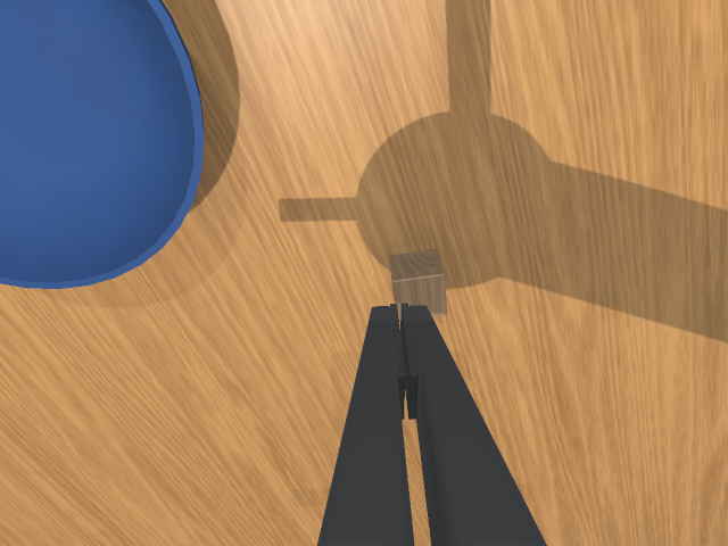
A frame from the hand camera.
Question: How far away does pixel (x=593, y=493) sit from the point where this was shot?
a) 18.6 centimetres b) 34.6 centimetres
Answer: b) 34.6 centimetres

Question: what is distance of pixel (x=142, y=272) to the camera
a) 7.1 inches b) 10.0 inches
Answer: b) 10.0 inches

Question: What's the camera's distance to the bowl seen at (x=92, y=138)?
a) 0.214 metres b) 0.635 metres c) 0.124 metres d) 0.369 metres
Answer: a) 0.214 metres

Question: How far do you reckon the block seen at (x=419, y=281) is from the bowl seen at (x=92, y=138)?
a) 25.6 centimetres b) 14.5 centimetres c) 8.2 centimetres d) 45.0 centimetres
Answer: b) 14.5 centimetres

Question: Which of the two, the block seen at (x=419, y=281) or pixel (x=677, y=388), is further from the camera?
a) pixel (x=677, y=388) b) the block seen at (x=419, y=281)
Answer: a) pixel (x=677, y=388)

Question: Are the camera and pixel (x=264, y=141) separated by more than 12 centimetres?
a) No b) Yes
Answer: b) Yes

